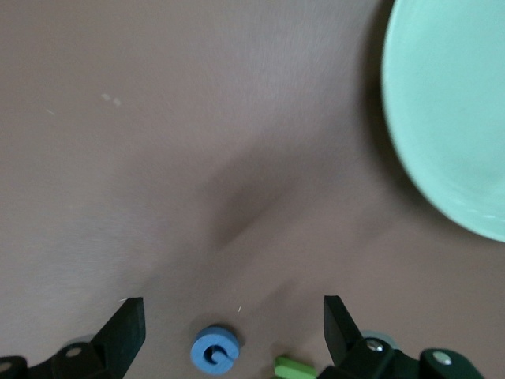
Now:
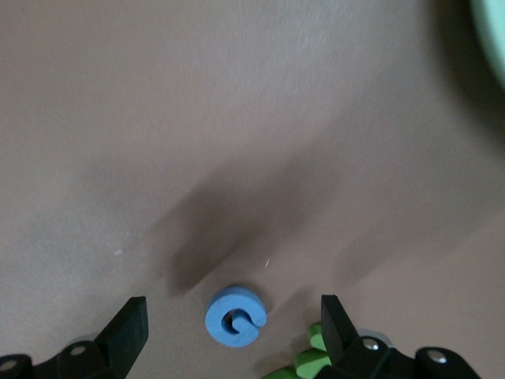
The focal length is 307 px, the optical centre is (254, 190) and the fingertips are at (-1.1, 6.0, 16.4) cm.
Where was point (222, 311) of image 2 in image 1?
[204, 346]
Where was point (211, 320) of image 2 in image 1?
[195, 353]
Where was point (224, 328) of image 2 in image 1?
[205, 360]
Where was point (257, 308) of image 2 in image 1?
[231, 345]
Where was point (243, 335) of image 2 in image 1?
[220, 365]
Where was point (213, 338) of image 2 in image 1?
[196, 367]
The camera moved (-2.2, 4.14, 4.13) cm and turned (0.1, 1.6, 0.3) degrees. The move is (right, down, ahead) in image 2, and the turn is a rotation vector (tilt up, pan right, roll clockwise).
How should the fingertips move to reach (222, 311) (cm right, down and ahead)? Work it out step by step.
Same point in image 1: (204, 346)
Lens distortion: small
Corrected for the turn = (204, 346) rotated by (-0.1, -1.6, -0.3) degrees = (196, 348)
Disparity in y = 348 − 311 = 37 px
Pixels from centre = 348 − 190 = 158 px
Depth = (focal length × move down − pixels from centre × move ahead) / disparity = (307 × 4.14 − 158 × 4.13) / 37 = (1270.98 − 652.54) / 37 = 618.44 / 37 = 16.7 cm
Right of the camera = (x − centre x) × depth / focal length = (222 − 254) × 16.7 / 307 = -1.7 cm
Down from the camera = (y − centre y) × depth / focal length = (311 − 190) × 16.7 / 307 = 6.6 cm
From the fingertips = (right, down, depth) − fingertips = (-1.7, 6.6, 16.7) − (-1.1, 6.0, 16.4) = (-0.6, 0.6, 0.3) cm
Between the fingers? yes
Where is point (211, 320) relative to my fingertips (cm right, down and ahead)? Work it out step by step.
Same point in image 1: (195, 353)
Lens distortion: small
Corrected for the turn = (195, 353) rotated by (-0.1, -1.6, -0.3) degrees = (187, 355)
Disparity in y = 355 − 320 = 35 px
Pixels from centre = 355 − 190 = 165 px
Depth = (focal length × move down − pixels from centre × move ahead) / disparity = (307 × 4.14 − 165 × 4.13) / 35 = (1270.98 − 681.45) / 35 = 589.53 / 35 = 16.8 cm
Right of the camera = (x − centre x) × depth / focal length = (211 − 254) × 16.8 / 307 = -2.4 cm
Down from the camera = (y − centre y) × depth / focal length = (320 − 190) × 16.8 / 307 = 7.1 cm
From the fingertips = (right, down, depth) − fingertips = (-2.4, 7.1, 16.8) − (-1.1, 6.0, 16.4) = (-1.3, 1.1, 0.4) cm
Between the fingers? maybe
